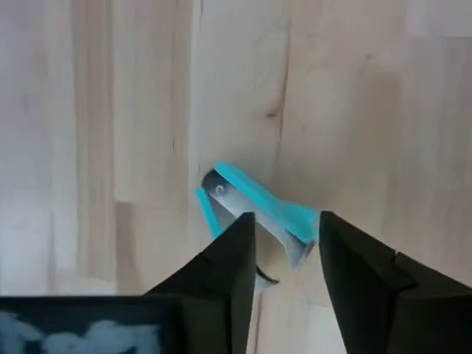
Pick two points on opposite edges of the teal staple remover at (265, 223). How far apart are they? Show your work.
Physical span ≈ 5.4 cm
Edge pixels: (198, 187), (311, 248)
Span in the image = √((311 - 198)² + (248 - 187)²) = 128 px
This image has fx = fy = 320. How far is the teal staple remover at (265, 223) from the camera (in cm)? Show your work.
Depth = focal length × physical span / span in the image = 320 × 5.4 / 128 = 13.5 cm
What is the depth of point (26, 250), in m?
0.202
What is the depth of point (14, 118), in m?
0.188
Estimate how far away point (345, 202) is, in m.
0.137
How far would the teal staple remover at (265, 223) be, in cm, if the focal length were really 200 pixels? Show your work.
Depth = focal length × physical span / span in the image = 200 × 5.4 / 128 = 8.4 cm
